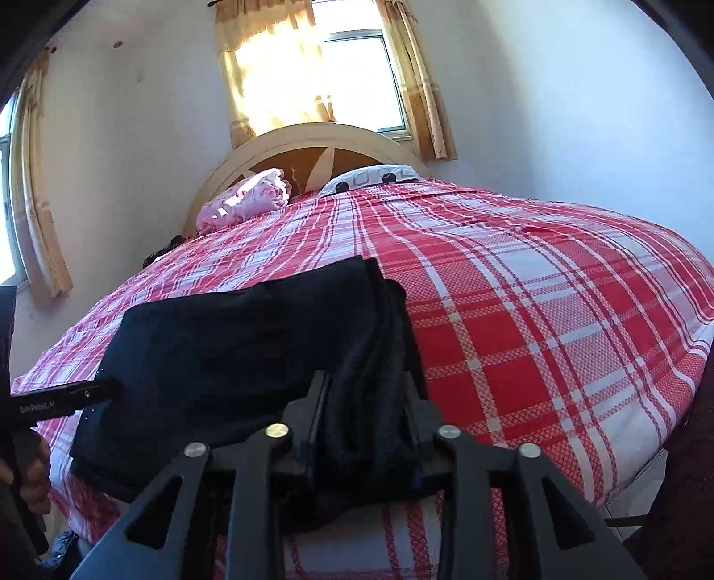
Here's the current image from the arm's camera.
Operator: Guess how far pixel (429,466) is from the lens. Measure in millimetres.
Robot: 66 millimetres
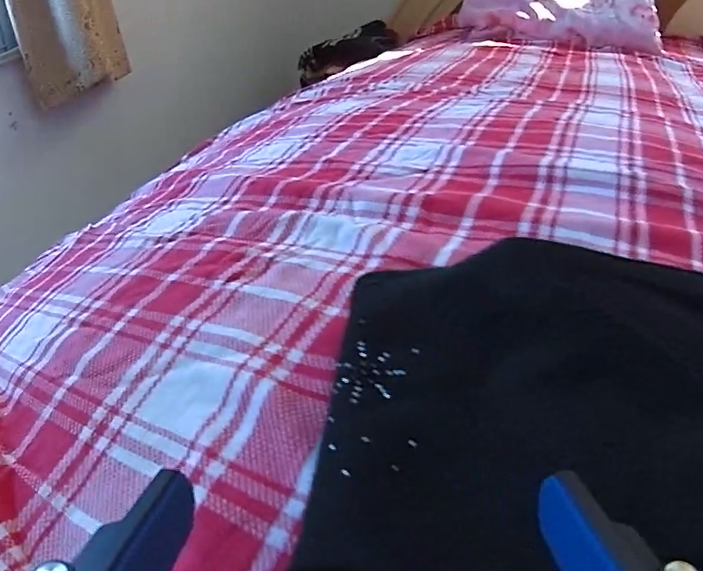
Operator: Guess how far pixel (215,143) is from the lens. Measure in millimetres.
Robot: 673 millimetres
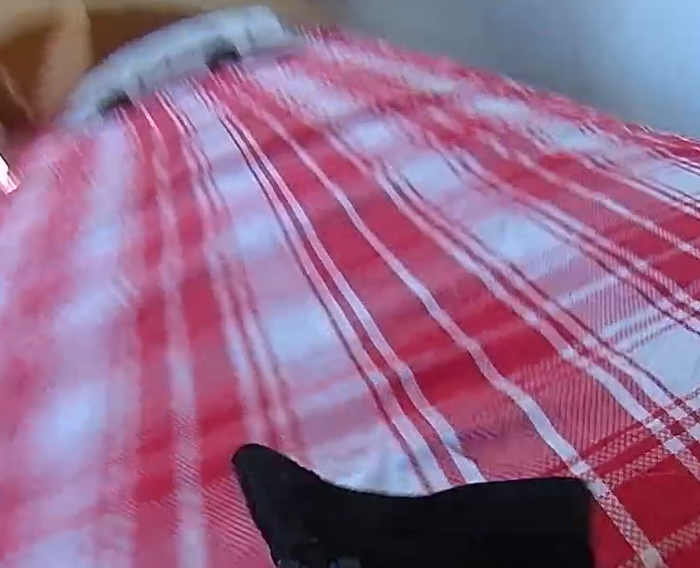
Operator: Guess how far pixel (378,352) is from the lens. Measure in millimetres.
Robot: 362 millimetres
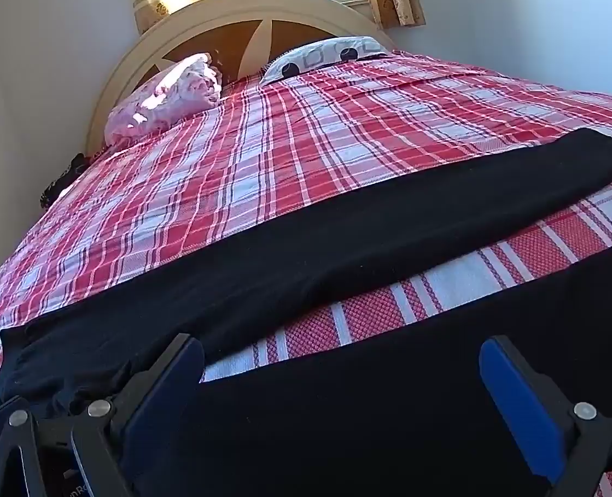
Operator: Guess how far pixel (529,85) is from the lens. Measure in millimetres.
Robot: 607 millimetres
